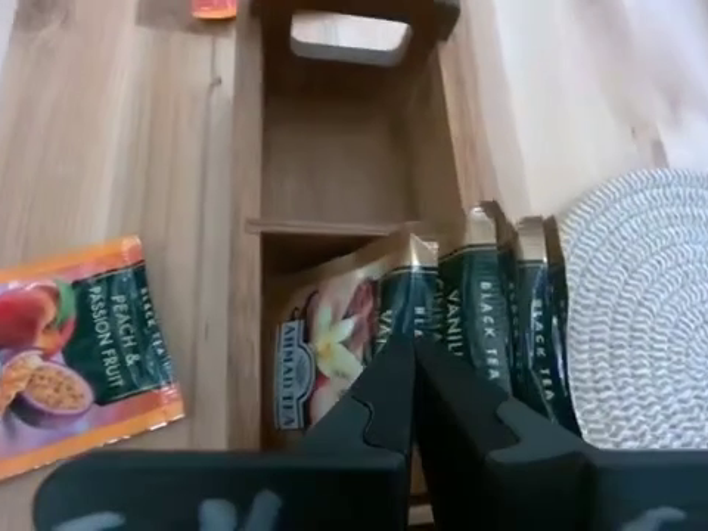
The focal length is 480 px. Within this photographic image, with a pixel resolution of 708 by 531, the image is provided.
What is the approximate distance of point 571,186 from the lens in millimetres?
225

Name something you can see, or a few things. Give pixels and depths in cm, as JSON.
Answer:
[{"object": "tea sachets", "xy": [40, 368], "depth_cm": 14.8}]

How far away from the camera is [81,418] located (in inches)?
5.79

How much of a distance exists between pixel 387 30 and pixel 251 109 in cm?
12.0

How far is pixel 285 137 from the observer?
192mm

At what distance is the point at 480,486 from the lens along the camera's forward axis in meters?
0.061

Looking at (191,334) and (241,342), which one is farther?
(191,334)

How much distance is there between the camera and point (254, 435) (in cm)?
11.6

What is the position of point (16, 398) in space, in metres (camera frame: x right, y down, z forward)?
(-0.101, 0.040, 0.144)

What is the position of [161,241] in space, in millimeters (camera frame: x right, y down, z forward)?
(-70, -9, 174)

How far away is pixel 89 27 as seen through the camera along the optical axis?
19.6 cm

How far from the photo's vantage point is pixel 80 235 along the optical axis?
0.553 feet

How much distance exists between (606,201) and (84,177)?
219mm

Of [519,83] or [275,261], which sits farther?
[519,83]

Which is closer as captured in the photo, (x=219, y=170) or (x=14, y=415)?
(x=14, y=415)

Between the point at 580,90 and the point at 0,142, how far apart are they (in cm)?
26.2

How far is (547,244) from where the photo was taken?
0.384ft

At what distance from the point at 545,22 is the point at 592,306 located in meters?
0.163
